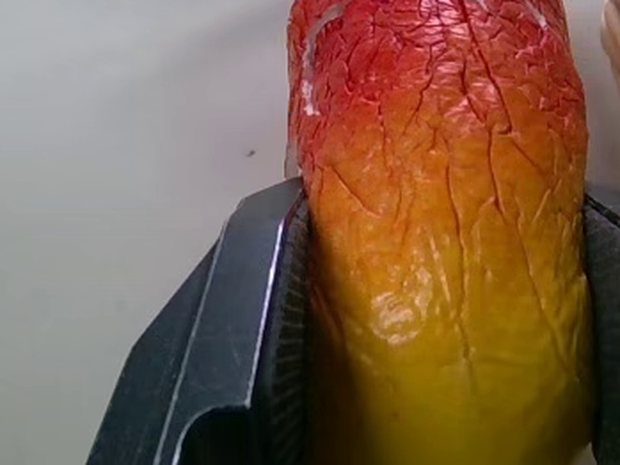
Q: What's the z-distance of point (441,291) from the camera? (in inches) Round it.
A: 3 in
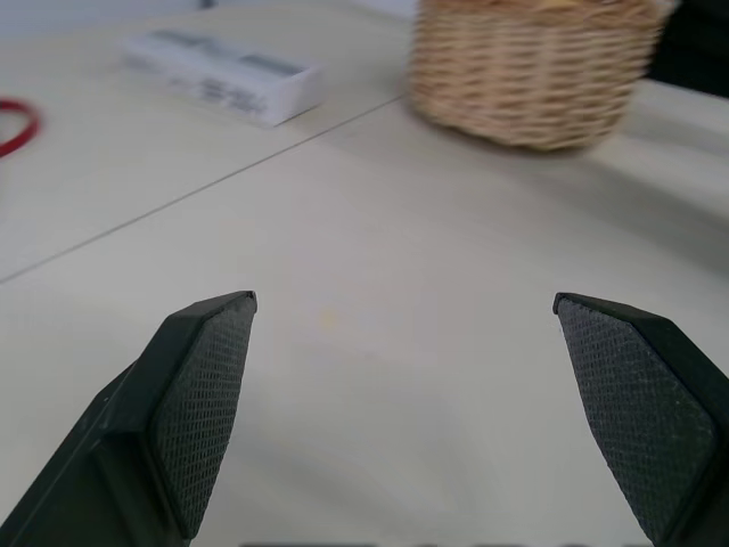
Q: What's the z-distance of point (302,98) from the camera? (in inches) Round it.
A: 15 in
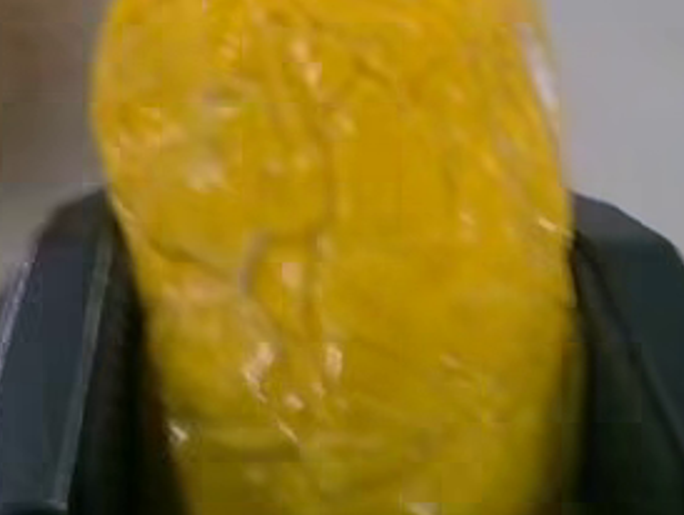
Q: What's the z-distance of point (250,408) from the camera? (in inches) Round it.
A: 3 in
